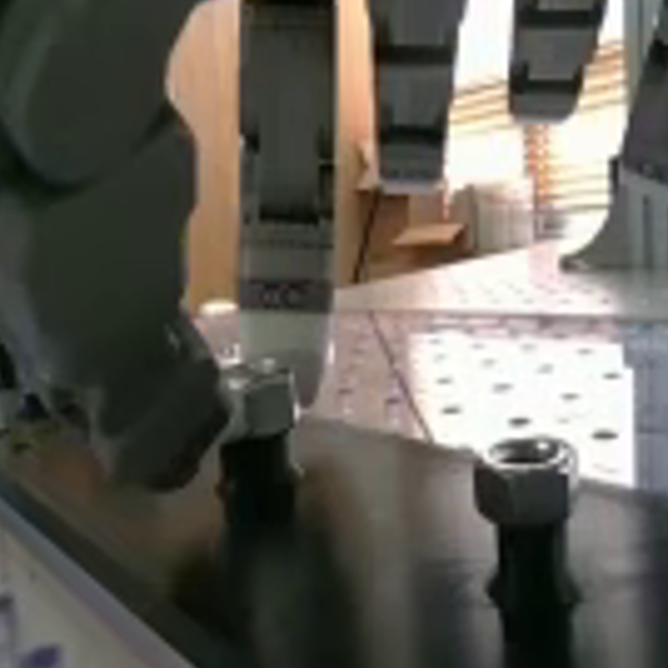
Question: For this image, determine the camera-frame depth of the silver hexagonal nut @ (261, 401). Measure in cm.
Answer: 13.5 cm, roughly.

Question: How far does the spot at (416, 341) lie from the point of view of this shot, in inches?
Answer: 12.3 in.

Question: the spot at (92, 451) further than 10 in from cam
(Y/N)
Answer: N

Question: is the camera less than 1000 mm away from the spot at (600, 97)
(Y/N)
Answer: N

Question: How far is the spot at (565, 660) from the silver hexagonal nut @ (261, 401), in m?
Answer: I get 0.075 m.

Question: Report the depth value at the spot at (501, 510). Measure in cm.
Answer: About 8.5 cm.

